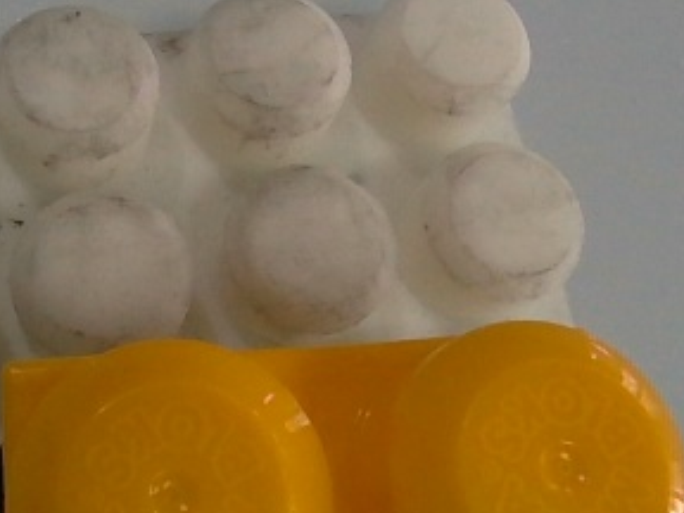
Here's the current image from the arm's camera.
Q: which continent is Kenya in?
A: Kenya is in Africa.
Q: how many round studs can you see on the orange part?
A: Two
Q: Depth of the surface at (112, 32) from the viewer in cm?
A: The surface at (112, 32) is at a depth of 13.8 cm.
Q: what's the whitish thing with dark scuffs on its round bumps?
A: A studded toy building brick
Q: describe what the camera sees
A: A close-up of a scuffed white studded toy brick next to a shiny yellow-orange one, against a plain grey background.
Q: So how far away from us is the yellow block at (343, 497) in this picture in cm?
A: The yellow block at (343, 497) has a depth from the camera of 8.4 cm.
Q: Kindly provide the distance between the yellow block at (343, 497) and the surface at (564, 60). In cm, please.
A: distance from the yellow block at (343, 497) to the surface at (564, 60) is roughly 12.9 cm
